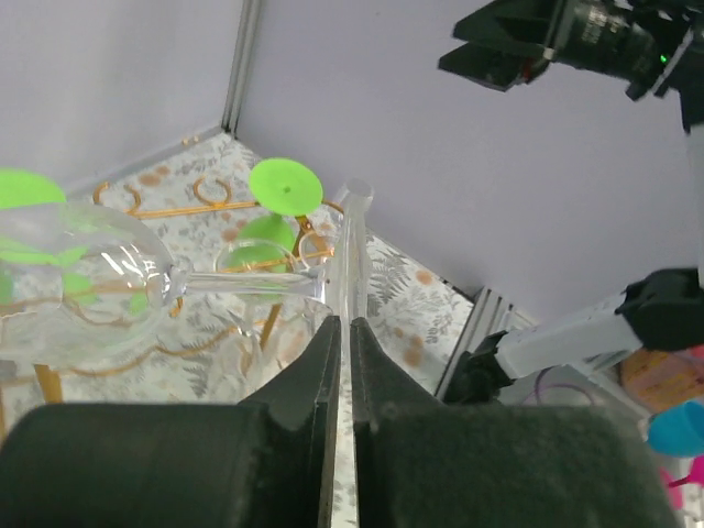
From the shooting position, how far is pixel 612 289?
855mm

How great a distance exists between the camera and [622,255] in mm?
812

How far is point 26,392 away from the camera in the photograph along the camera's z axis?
529 mm

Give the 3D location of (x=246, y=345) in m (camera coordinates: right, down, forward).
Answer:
(-0.171, 0.121, 0.677)

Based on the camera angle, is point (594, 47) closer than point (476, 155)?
Yes

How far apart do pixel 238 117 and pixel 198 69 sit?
0.620 ft

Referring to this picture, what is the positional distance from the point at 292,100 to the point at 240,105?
0.490 ft

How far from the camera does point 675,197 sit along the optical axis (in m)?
0.717

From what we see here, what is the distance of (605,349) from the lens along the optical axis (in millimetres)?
538

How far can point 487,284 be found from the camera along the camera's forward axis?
989 mm

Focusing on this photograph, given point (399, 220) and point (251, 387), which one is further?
point (399, 220)

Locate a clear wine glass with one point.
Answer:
(100, 286)

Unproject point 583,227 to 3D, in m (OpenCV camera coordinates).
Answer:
(0.439, -0.082, 0.816)

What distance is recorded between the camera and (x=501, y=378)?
2.166 feet

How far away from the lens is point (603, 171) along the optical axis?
0.746 meters

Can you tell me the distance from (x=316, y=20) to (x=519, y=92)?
418 mm

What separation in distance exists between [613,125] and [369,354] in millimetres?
778

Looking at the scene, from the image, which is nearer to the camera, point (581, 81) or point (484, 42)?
point (484, 42)
